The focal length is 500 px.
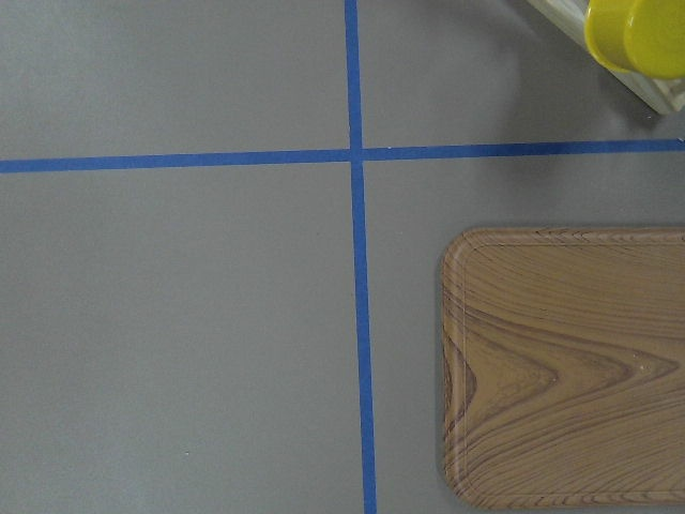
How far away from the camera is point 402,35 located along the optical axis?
398mm

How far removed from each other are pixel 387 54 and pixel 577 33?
0.488 feet

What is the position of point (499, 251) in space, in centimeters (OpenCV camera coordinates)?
(12.1, -0.6, 38.2)

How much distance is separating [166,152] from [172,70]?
66 millimetres

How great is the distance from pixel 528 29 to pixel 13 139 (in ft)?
1.377

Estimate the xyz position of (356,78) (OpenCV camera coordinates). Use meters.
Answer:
(0.011, -0.144, 0.396)

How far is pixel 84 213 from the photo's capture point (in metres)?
0.391

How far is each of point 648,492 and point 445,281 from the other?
226mm

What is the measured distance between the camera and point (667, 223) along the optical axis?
15.75 inches

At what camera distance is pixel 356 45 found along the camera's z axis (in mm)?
397

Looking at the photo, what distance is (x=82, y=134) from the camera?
39.2 centimetres

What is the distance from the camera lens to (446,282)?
0.385 metres

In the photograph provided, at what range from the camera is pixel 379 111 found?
39.7 cm

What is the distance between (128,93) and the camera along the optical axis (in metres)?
0.393

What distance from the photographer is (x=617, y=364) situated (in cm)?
38.2

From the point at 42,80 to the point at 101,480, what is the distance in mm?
319

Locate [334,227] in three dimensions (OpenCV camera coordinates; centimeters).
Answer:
(-0.6, -2.5, 39.5)

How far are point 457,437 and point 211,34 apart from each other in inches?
14.54
